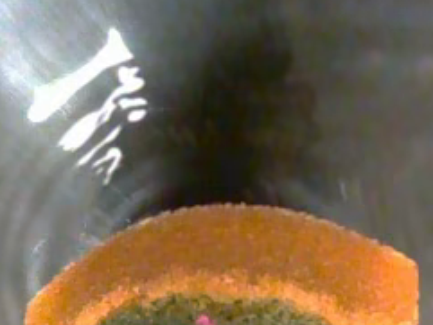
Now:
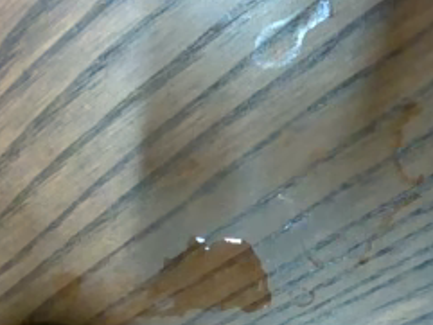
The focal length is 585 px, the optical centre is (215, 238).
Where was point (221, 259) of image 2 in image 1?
out of view
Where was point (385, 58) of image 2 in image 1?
out of view
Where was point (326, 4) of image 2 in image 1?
out of view
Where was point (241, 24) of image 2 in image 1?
out of view
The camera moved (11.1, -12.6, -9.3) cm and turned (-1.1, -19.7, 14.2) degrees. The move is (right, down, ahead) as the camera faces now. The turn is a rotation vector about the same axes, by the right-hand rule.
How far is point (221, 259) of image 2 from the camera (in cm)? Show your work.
Match in image 1: out of view, so can't triangulate
Depth ≈ 16.5 cm
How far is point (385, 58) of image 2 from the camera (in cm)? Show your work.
Match in image 1: out of view, so can't triangulate
Depth ≈ 13.3 cm
